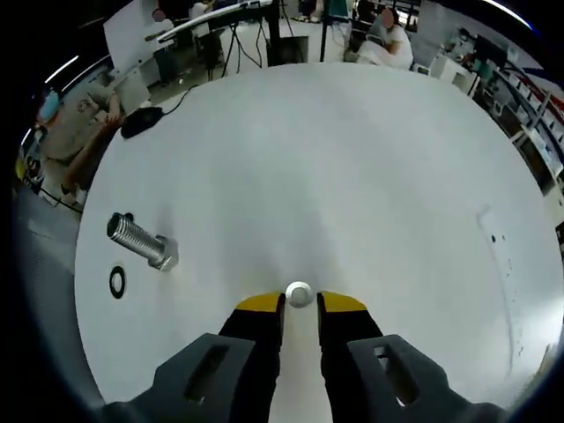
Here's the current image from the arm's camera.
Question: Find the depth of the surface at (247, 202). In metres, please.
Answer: Approx. 0.159 metres

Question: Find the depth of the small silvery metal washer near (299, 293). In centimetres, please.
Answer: Approx. 12.1 centimetres

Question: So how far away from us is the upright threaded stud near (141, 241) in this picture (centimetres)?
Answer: Approx. 9.8 centimetres

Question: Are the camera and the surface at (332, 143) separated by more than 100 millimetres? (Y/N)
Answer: Y

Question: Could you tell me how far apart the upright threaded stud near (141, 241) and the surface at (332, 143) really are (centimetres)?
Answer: Approx. 20.3 centimetres

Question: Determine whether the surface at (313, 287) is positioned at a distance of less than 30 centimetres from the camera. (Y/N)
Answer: Y

